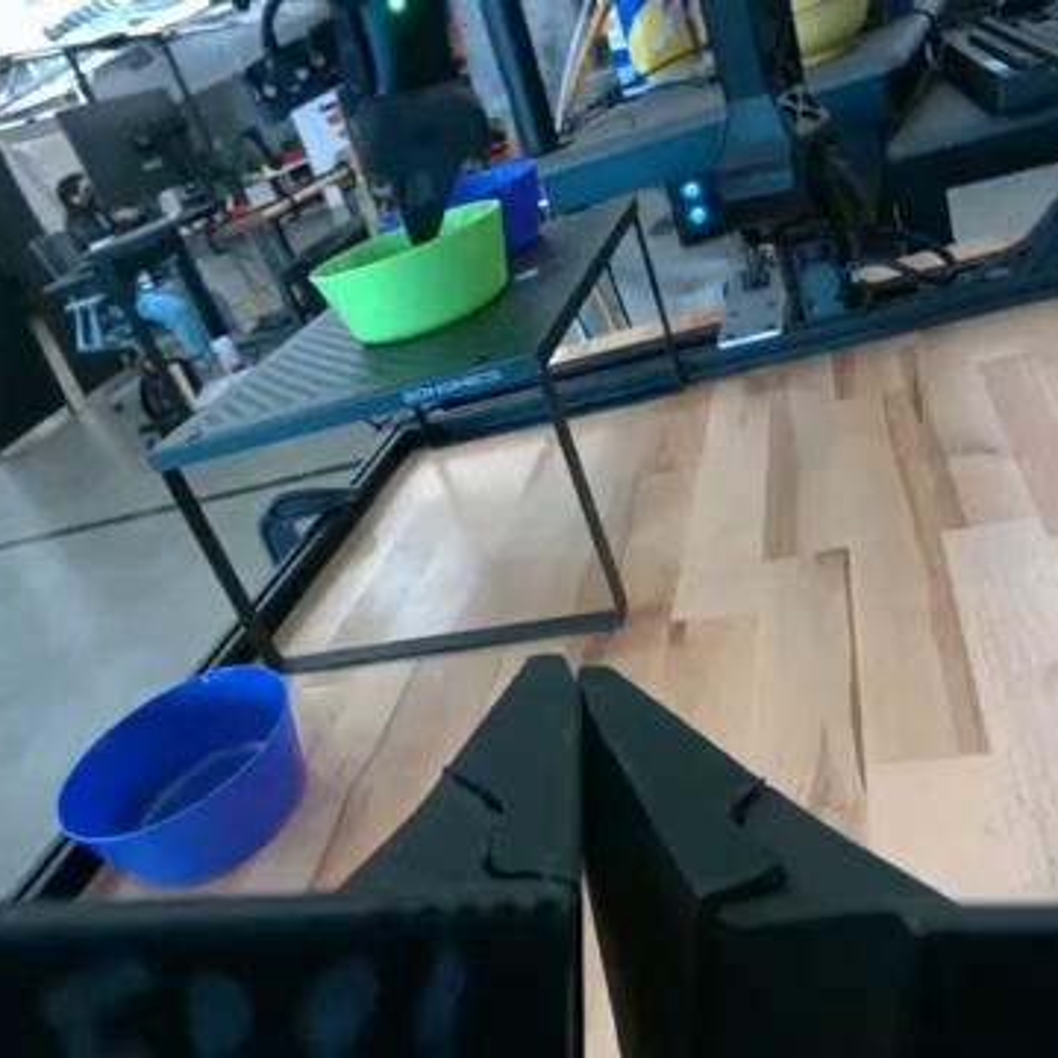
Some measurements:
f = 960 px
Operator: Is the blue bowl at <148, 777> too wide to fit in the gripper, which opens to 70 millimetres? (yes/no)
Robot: yes
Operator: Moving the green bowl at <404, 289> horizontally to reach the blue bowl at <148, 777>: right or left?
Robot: left
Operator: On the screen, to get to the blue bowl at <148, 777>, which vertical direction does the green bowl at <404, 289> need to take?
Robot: down
